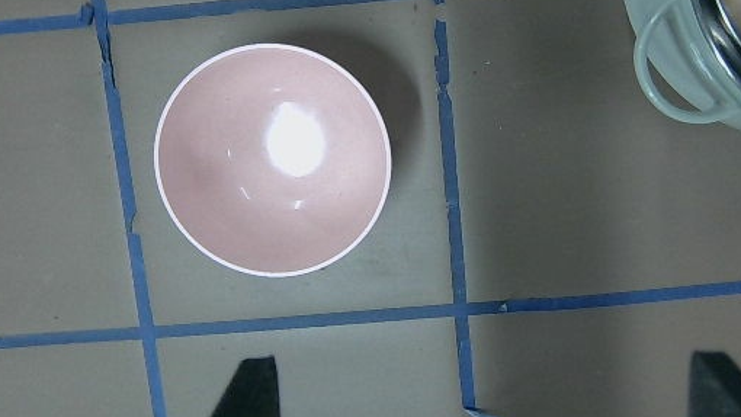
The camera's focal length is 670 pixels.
How broad is the bowl?
A. 0.21 metres
B. 0.15 metres
C. 0.11 metres
B
From this vantage point, how far off is the bowl?
A. 0.90 metres
B. 0.26 metres
C. 0.48 metres
C
